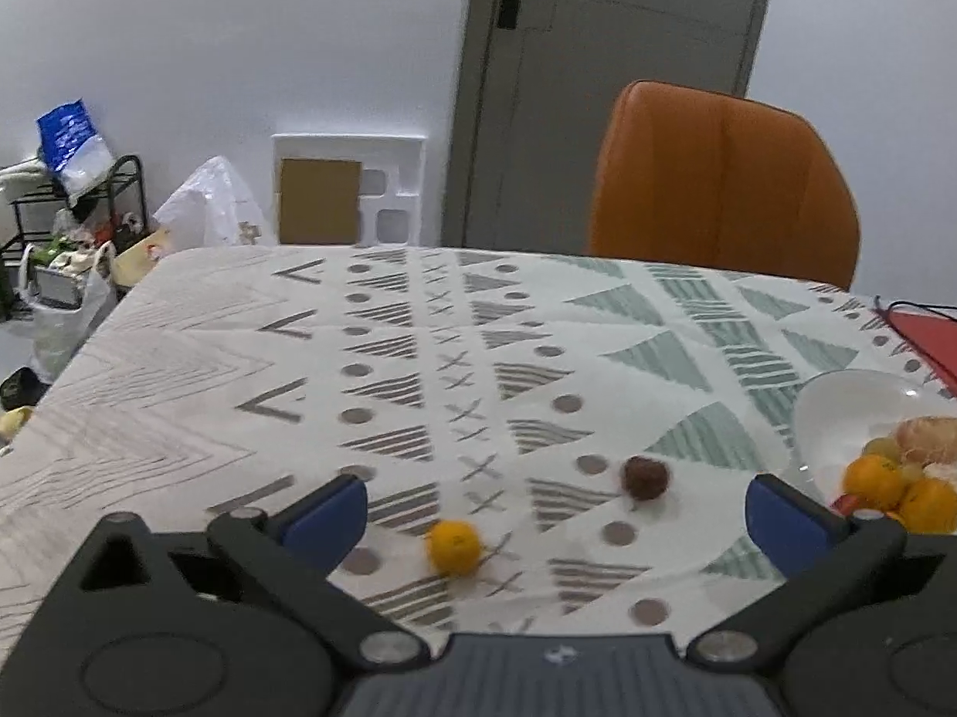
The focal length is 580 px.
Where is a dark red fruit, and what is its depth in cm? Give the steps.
Pixel: (645, 477)
Edge pixels: (620, 480), (670, 480)
Span in pixels = 670 - 620 = 50 px
Physical span ≈ 2.6 cm
Distance = focal length × physical span / span in pixels = 580 × 2.6 / 50 = 30.2 cm
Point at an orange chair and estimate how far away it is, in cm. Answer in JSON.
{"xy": [721, 184], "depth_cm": 82.4}
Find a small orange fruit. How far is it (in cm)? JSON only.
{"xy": [454, 546], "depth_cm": 23.3}
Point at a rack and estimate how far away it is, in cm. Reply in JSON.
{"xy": [140, 194], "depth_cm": 140.3}
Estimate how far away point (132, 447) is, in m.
0.248
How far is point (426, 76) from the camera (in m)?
1.483
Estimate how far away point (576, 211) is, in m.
1.788
